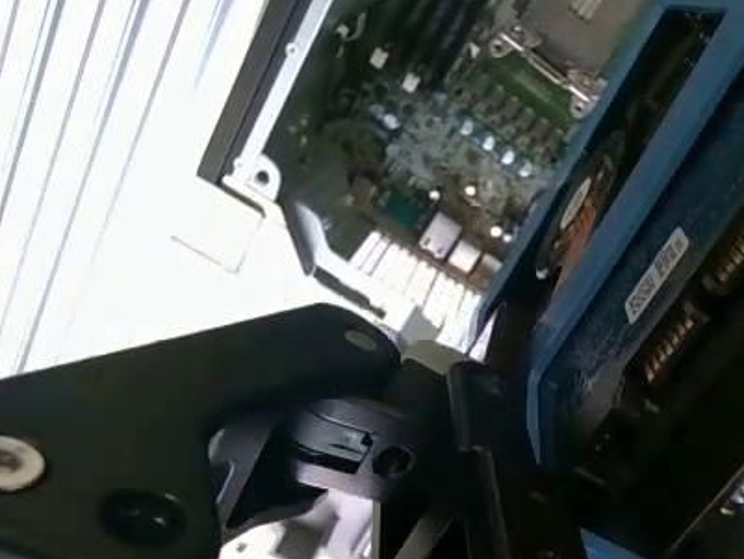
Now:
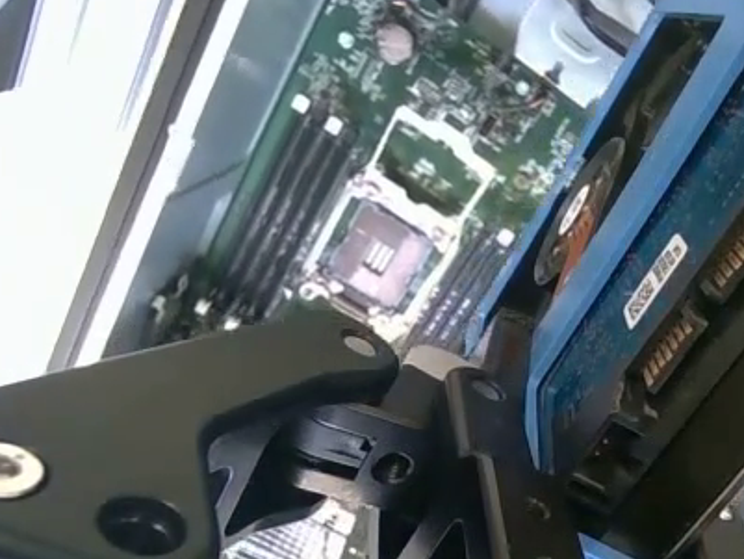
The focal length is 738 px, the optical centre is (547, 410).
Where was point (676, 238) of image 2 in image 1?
moved
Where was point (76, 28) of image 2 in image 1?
out of view
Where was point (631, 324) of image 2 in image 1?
moved
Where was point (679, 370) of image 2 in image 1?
moved
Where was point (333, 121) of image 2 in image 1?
out of view
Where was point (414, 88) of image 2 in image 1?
out of view
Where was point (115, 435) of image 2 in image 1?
on the gripper
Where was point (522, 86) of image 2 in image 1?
out of view
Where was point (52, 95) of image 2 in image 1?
out of view
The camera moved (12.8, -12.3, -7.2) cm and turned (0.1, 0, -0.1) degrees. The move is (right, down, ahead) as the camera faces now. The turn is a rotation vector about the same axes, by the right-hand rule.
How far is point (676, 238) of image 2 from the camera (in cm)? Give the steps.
In image 1: it moved, so can't triangulate
Estimated depth ≈ 11.2 cm
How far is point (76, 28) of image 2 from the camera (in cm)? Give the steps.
In image 1: out of view, so can't triangulate
Estimated depth ≈ 43.8 cm
